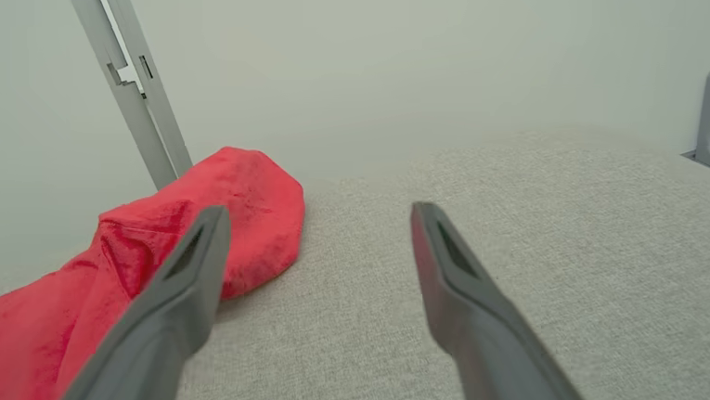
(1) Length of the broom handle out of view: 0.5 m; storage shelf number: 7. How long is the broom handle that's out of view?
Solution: The broom handle is 0.5 m long.
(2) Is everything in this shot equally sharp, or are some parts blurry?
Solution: No, the gripper fingers in the foreground are blurry while the surface behind them looks sharper.
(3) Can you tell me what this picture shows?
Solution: Two grey gripper fingers reach over a light grey textured surface with a crumpled red fabric item on the left and a pale wall behind.
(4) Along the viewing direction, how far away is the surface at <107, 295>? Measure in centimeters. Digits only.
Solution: 27.2
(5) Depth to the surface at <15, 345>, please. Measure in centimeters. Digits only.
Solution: 26.5
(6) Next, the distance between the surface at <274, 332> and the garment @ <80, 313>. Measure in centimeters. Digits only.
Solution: 12.7
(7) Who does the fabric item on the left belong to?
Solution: Can't tell from the photo.
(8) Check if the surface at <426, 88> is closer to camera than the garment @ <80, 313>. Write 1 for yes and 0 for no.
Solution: 0
